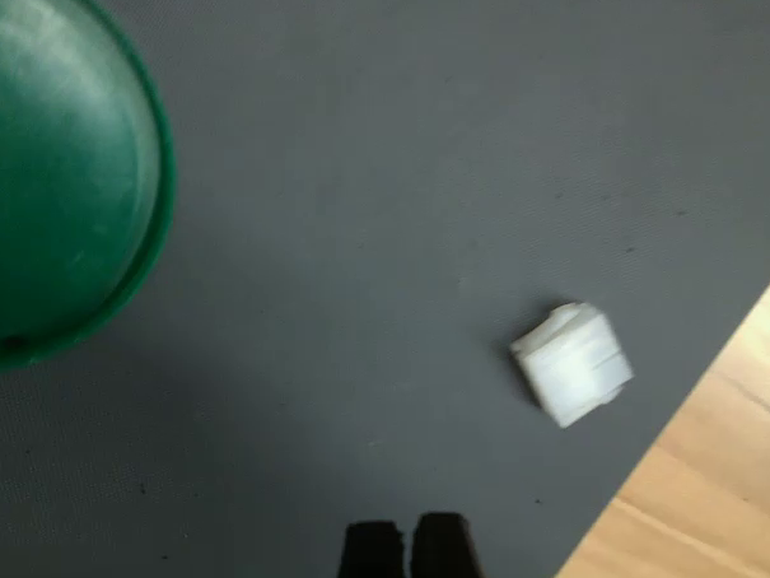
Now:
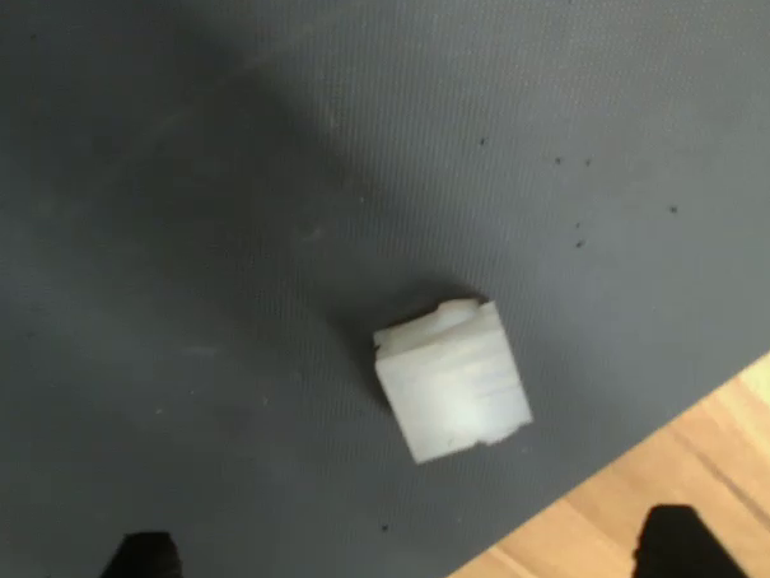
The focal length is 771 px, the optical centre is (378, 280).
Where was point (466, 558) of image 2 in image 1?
[597, 510]
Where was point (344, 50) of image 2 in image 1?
[466, 157]
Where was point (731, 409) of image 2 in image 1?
[750, 348]
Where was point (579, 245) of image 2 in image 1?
[630, 251]
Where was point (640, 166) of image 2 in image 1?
[657, 191]
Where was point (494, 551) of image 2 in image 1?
[616, 502]
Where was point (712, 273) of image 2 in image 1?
[715, 252]
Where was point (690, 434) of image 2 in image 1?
[728, 371]
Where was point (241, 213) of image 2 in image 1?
[413, 278]
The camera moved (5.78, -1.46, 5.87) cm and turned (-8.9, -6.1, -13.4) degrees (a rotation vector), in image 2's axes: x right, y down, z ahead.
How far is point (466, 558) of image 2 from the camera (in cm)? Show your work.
Match in image 1: (597, 510)
Lens distortion: small
Corrected for the turn = (597, 510) rotated by (8.9, 6.1, 13.4) degrees = (632, 444)
Disparity in x = 632 - 466 = 166 px
Pixels from centre = 632 - 378 = 254 px
Depth = (focal length × move right - pixels from centre × move ahead) / disparity = (771 × 5.78 - 254 × 5.87) / 166 = (4456.38 - 1490.98) / 166 = 2965.4 / 166 = 17.9 cm
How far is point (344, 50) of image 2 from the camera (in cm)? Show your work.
Match in image 1: (466, 157)
Lens distortion: small
Corrected for the turn = (466, 157) rotated by (8.9, 6.1, 13.4) degrees = (597, 63)
Disparity in x = 597 - 344 = 253 px
Pixels from centre = 597 - 378 = 219 px
Depth = (focal length × move right - pixels from centre × move ahead) / disparity = (771 × 5.78 - 219 × 5.87) / 253 = (4456.38 - 1285.53) / 253 = 3170.85 / 253 = 12.5 cm
